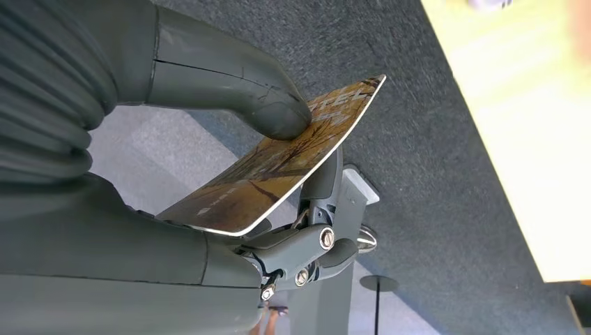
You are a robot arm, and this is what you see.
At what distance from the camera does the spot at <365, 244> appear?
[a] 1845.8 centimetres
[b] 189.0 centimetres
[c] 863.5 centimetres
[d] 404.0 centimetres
[b]

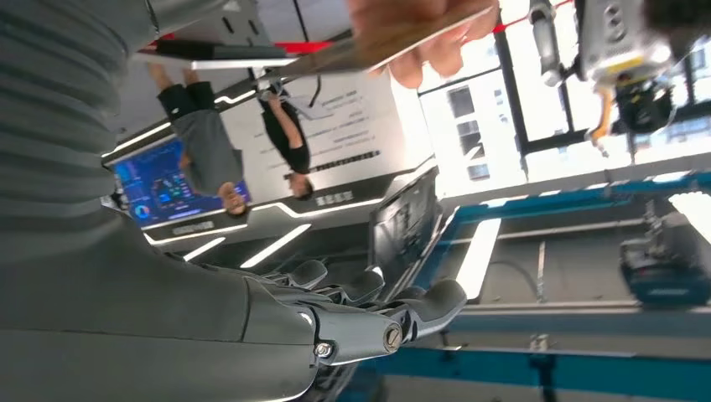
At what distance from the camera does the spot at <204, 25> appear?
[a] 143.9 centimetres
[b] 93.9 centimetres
[b]

